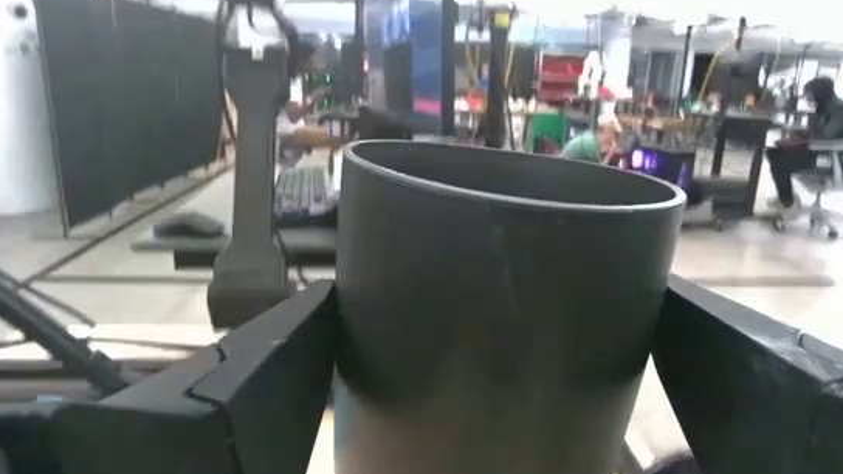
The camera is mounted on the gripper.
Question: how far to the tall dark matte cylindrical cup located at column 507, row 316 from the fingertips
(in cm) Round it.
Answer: Approx. 3 cm

